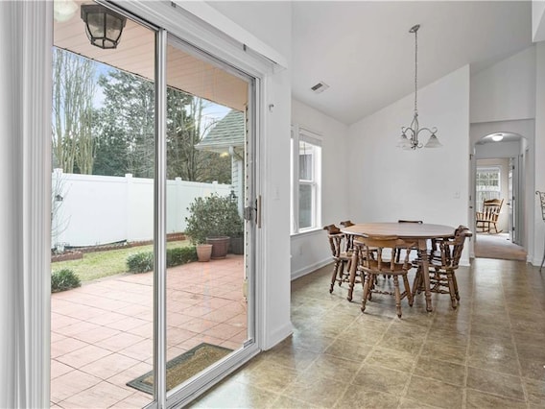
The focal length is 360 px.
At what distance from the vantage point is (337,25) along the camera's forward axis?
144 inches

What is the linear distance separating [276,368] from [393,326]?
4.27ft

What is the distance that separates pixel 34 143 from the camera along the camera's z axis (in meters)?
1.23

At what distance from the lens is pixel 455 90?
598 cm

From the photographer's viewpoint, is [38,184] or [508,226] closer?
[38,184]

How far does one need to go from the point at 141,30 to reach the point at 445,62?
5185 mm

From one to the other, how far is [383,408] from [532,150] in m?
6.28

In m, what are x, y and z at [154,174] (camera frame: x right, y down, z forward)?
(-0.62, -0.16, 1.89)

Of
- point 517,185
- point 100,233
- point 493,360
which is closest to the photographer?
point 100,233

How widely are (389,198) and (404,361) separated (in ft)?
14.7

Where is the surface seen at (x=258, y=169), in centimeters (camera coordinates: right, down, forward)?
(-10, -26, 263)

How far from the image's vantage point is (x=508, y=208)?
11321 millimetres

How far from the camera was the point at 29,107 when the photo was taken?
122 cm

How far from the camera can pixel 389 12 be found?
3753 millimetres

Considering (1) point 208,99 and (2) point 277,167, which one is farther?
(2) point 277,167

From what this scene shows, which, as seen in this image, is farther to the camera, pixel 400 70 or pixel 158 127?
pixel 400 70

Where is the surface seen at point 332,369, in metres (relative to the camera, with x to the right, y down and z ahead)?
(0.40, 1.10, 2.38)

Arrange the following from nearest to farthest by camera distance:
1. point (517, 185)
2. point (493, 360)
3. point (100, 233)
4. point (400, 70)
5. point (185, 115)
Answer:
point (100, 233), point (185, 115), point (493, 360), point (400, 70), point (517, 185)

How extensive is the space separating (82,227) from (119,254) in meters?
0.26

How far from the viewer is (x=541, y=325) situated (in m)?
3.16

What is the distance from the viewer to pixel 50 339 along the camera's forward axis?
1344 mm

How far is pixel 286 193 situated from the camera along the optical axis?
9.64 ft

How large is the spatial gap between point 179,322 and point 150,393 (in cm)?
38
